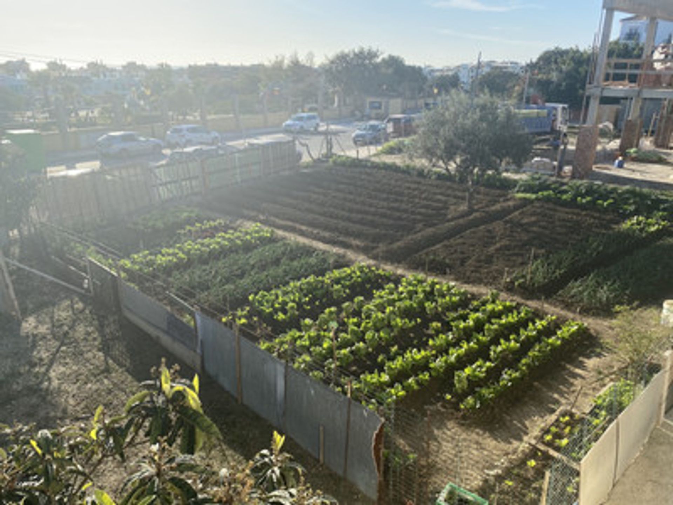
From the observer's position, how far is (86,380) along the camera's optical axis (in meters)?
10.1

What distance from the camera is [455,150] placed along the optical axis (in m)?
19.1

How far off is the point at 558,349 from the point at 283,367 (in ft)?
19.8

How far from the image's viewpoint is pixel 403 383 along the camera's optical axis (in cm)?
933

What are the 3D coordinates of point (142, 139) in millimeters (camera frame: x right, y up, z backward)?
(-13518, 7891, -35562)

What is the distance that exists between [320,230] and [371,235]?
6.42 feet

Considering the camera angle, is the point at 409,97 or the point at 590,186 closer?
the point at 590,186

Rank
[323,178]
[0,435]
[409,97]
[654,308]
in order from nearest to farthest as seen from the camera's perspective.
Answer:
[0,435] → [654,308] → [323,178] → [409,97]

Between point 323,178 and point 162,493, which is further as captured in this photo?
point 323,178

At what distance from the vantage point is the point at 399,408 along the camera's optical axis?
28.0 feet

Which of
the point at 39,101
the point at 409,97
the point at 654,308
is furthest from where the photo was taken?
the point at 409,97

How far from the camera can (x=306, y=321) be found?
11414mm

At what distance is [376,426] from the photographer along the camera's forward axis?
6.71m

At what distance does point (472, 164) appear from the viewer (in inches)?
749

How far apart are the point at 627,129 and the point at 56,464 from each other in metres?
32.4

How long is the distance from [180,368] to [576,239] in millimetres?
12933

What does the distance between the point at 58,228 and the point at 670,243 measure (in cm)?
1942

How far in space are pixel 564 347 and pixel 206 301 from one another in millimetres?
8440

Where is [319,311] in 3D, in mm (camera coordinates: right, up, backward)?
(-425, -1439, -12484)

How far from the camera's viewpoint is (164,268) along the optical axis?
1491 cm

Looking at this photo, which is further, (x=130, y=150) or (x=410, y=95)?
(x=410, y=95)

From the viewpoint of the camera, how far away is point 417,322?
1170 centimetres

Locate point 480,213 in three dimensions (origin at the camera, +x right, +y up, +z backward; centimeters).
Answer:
(551, 151, -1955)
